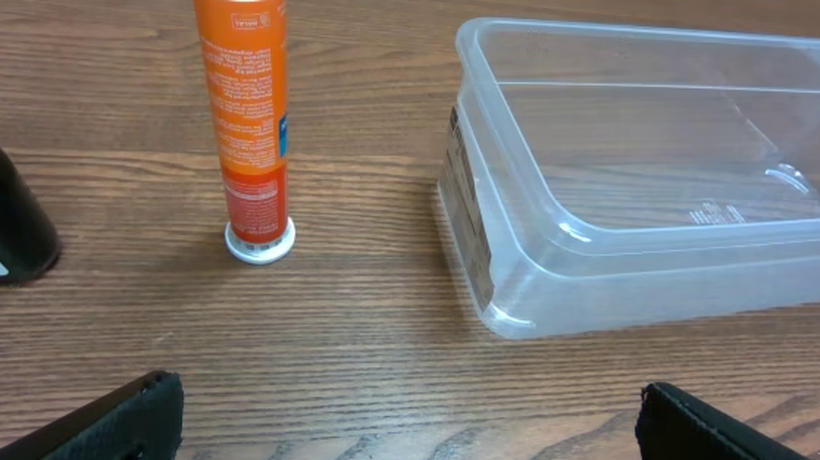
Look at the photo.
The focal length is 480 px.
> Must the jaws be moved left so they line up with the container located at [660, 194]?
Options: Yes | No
No
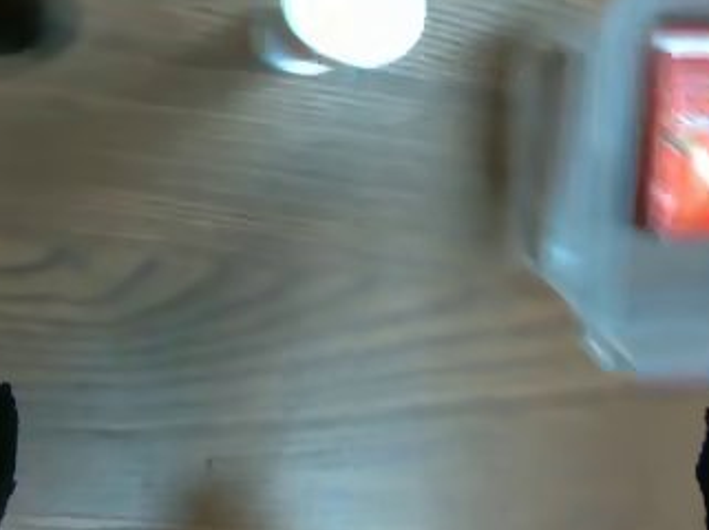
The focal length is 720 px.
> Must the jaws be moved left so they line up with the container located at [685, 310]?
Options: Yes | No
No
